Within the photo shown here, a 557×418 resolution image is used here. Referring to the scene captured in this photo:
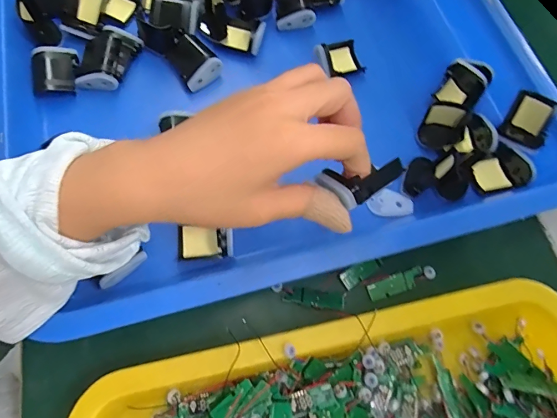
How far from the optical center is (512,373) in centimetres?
28.9

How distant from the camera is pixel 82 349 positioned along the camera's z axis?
28.0 centimetres

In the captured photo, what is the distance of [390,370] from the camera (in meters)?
0.28

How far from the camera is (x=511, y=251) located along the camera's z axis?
0.34 meters

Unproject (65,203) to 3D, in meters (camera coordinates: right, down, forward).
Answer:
(-0.103, -0.003, 0.189)

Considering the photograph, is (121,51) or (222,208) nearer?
(222,208)

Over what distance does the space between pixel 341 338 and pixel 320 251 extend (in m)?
0.05

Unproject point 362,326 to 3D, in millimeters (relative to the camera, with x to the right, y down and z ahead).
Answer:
(53, 73, 271)

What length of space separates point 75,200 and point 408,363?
0.762ft

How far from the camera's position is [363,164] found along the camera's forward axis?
210mm

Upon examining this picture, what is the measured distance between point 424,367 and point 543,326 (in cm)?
8.9

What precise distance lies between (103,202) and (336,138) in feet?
0.38

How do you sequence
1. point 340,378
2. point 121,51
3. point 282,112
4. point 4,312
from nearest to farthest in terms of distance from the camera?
point 282,112, point 4,312, point 340,378, point 121,51

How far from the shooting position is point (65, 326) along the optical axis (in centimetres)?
24.4

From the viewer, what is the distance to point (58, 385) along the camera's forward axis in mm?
271

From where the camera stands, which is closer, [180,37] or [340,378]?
[340,378]

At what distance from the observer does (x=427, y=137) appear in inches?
13.53

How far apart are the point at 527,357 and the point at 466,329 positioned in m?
0.04

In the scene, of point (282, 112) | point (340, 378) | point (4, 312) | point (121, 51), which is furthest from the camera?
point (121, 51)

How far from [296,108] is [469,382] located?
8.75 inches

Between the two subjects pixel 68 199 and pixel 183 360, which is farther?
pixel 183 360

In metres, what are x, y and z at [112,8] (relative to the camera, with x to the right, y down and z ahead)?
(-0.156, -0.189, 0.351)

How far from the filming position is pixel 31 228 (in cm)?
18.6
